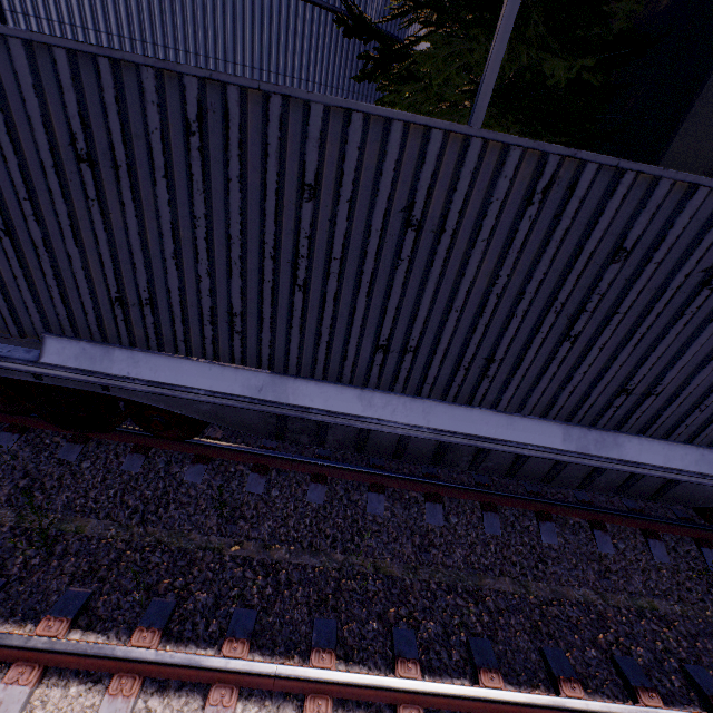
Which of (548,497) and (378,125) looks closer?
(378,125)

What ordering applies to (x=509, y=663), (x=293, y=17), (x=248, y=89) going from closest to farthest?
(x=248, y=89) → (x=509, y=663) → (x=293, y=17)

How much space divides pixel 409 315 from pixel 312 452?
2.72 metres

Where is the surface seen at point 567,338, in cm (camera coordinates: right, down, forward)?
(195, -17, 329)

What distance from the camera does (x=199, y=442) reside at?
4.61 metres

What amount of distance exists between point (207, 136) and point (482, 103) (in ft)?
15.5

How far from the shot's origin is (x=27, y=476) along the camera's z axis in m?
4.15

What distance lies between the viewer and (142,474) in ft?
14.4

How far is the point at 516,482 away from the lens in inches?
208

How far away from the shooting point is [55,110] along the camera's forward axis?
8.28ft

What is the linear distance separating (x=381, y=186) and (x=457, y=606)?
4255 mm

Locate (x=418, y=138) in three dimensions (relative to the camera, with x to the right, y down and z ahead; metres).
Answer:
(0.43, -1.53, 2.50)

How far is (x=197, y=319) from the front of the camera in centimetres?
342

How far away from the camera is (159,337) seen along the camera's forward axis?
140 inches

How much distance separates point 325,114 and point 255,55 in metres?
7.16

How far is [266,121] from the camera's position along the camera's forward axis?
247 cm

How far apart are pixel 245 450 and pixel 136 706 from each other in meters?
2.41

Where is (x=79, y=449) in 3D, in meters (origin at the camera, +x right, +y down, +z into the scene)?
(-3.46, 1.16, 4.45)

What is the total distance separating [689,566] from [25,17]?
13.5 metres

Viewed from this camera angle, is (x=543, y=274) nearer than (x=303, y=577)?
Yes

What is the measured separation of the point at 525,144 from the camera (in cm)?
246

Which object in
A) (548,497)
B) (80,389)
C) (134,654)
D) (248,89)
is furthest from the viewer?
(548,497)

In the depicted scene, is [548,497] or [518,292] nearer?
[518,292]
